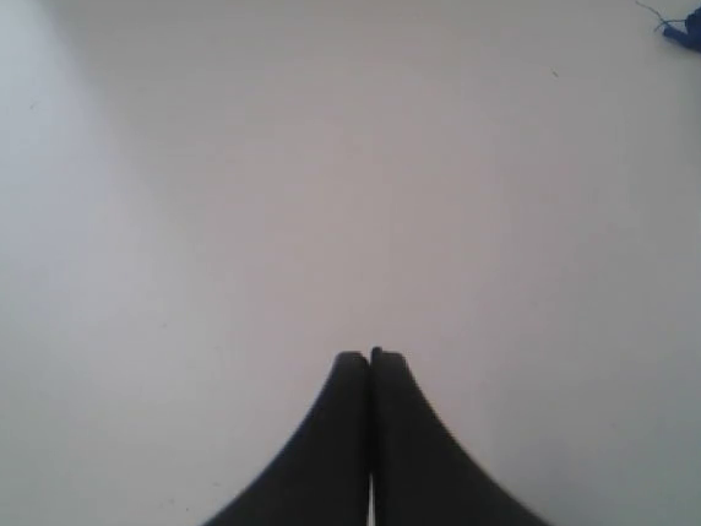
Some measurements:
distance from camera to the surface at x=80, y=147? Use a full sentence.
Seen from the camera, the surface at x=80, y=147 lies at a depth of 40.4 cm.
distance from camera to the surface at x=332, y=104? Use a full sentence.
Seen from the camera, the surface at x=332, y=104 lies at a depth of 39.9 cm.
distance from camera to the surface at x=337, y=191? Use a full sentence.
Seen from the camera, the surface at x=337, y=191 lies at a depth of 33.7 cm.
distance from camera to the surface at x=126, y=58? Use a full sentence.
Seen from the camera, the surface at x=126, y=58 lies at a depth of 48.7 cm.
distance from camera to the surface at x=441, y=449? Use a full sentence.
Seen from the camera, the surface at x=441, y=449 lies at a depth of 8.2 cm.
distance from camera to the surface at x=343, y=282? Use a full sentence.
Seen from the camera, the surface at x=343, y=282 lies at a depth of 29.0 cm.
